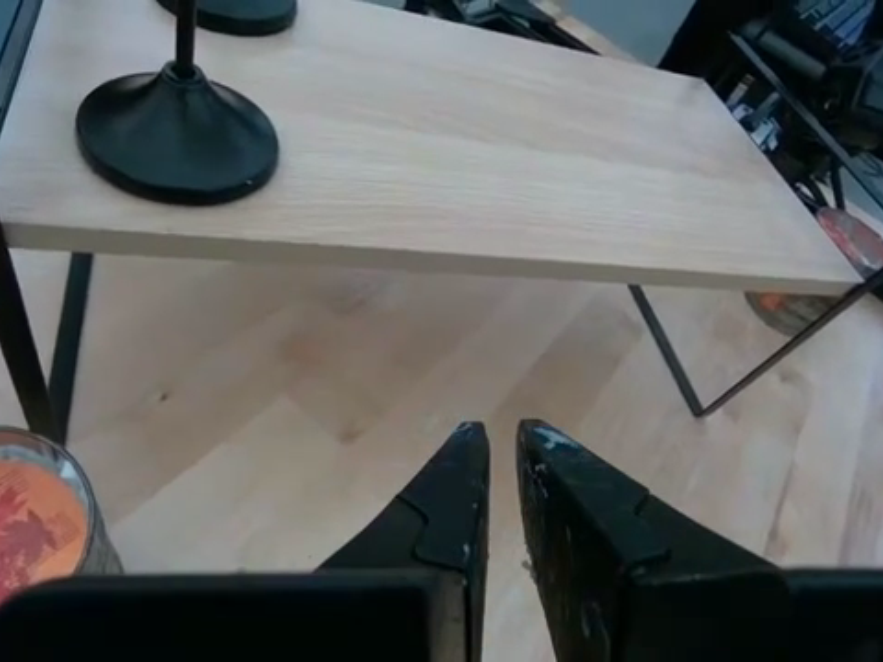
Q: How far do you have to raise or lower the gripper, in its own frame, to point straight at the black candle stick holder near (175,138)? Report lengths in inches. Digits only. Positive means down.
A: -2.0
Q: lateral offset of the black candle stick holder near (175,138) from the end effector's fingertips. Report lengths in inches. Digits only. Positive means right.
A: -4.1
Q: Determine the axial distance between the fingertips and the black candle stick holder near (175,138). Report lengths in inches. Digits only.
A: 4.9
